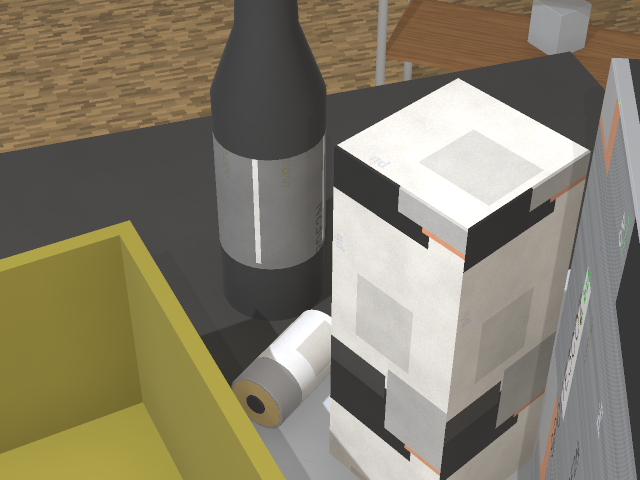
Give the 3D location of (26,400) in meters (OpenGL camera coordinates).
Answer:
(-0.145, -0.080, -0.588)

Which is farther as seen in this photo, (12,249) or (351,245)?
(12,249)

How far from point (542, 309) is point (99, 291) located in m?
0.208

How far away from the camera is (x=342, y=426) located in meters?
0.581

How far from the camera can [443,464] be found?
529mm

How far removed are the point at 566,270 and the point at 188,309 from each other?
0.251 m

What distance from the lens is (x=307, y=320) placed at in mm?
632

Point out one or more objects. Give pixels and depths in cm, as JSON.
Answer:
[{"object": "battery", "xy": [286, 370], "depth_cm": 60.6}]

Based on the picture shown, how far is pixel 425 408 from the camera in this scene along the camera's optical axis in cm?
51.6

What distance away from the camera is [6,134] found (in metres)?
2.313

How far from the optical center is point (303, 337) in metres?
0.622

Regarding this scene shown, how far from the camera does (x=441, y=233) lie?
1.478ft

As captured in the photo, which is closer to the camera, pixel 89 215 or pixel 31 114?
pixel 89 215

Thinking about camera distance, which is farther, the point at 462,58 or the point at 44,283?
the point at 462,58

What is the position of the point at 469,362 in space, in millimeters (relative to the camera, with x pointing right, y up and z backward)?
(62, -51, -495)

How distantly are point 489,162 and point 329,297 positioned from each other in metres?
0.242

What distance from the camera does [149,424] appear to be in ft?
2.025

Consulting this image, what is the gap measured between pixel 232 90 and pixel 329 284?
16.0 cm
